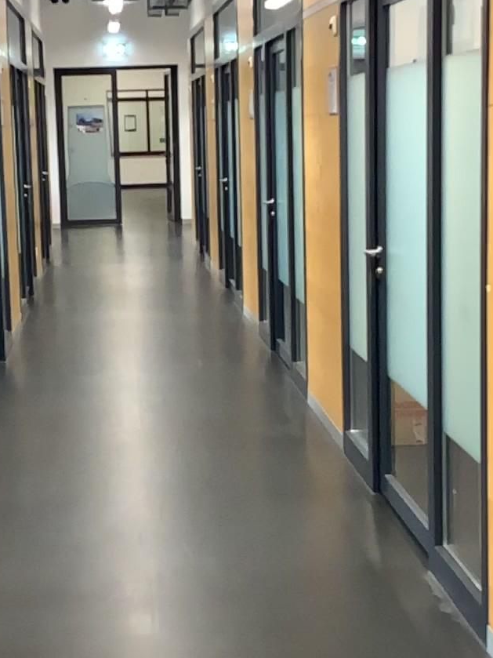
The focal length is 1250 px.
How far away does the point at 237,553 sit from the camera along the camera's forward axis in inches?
178

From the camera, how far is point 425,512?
4.74 metres

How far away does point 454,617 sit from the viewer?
392 centimetres

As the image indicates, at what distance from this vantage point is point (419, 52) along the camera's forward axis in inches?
183
